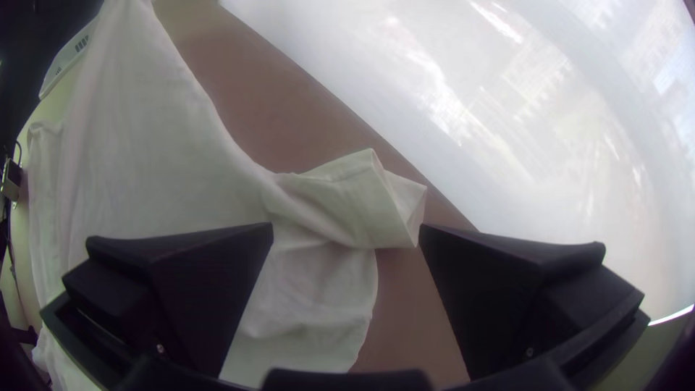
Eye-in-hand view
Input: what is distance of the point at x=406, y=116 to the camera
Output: approximately 37.4 cm
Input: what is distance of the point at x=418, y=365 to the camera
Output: approximately 16.7 cm
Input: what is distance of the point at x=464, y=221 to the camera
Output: approximately 23.6 cm
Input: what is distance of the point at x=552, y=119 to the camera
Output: approximately 26.3 cm
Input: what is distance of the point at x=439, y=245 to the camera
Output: approximately 9.3 cm
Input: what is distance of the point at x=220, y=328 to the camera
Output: approximately 6.3 cm
